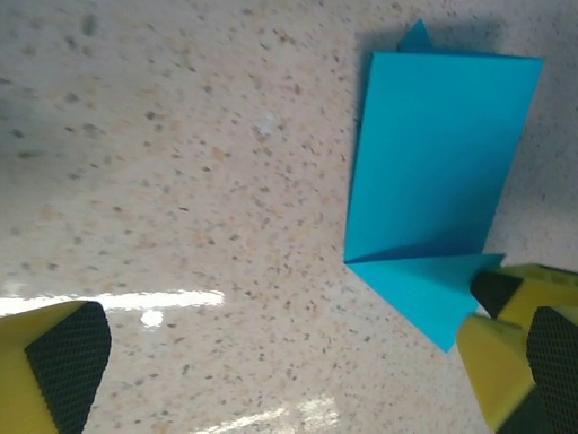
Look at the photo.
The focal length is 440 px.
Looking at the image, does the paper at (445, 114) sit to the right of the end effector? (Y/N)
Y.
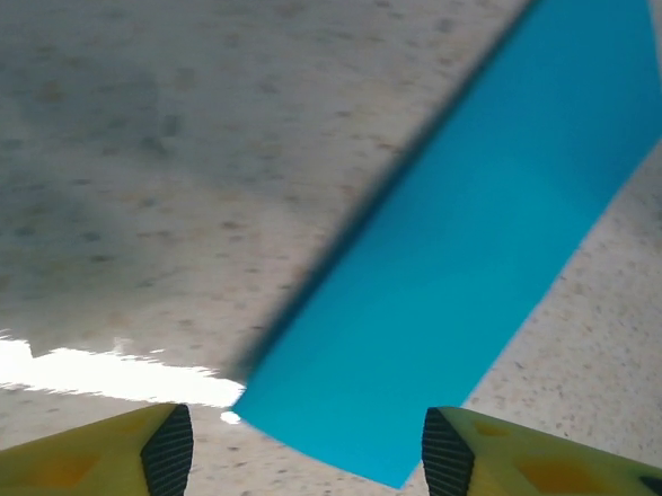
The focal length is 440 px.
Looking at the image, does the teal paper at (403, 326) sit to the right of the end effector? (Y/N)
Y.
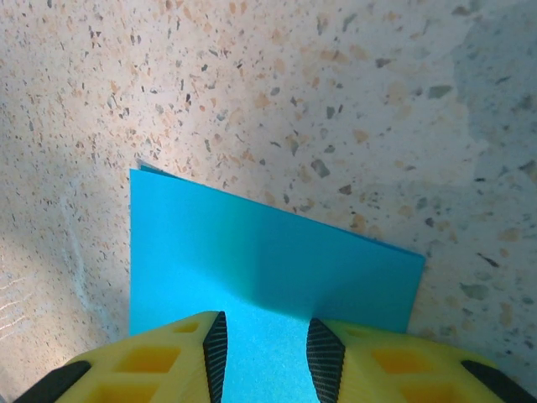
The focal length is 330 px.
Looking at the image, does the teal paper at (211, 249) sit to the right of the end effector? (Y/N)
N.
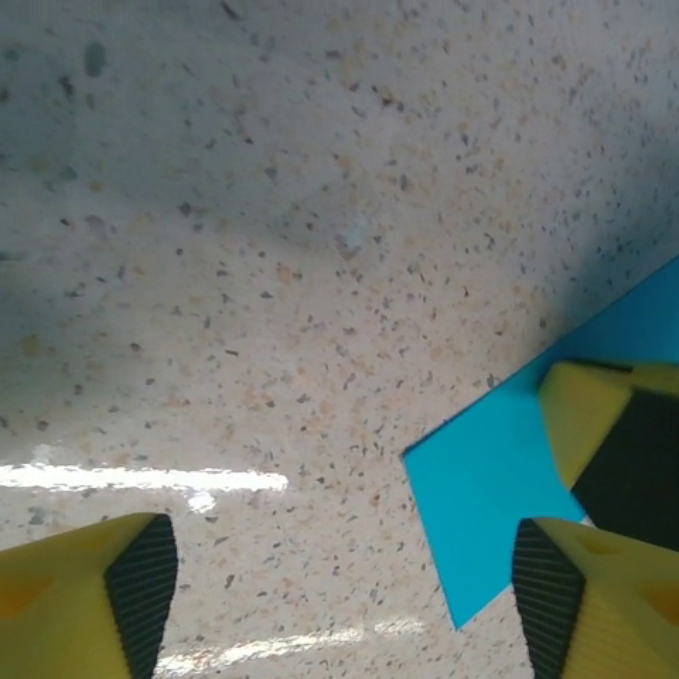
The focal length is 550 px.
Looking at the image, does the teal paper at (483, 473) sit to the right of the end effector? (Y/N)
Y.
